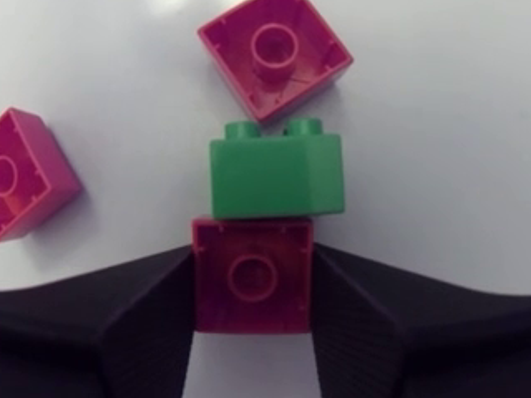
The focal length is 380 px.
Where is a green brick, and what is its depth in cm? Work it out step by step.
Location: (276, 173)
Edges: (212, 171), (341, 165)
Apparent size = √((341 - 212)² + (171 - 165)²) = 129 px
Physical size ≈ 3.1 cm
Distance from the camera = focal length × physical size / apparent size = 380 × 3.1 / 129 = 9.1 cm
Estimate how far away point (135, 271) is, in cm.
7.3
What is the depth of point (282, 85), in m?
0.109
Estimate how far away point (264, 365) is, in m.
0.114
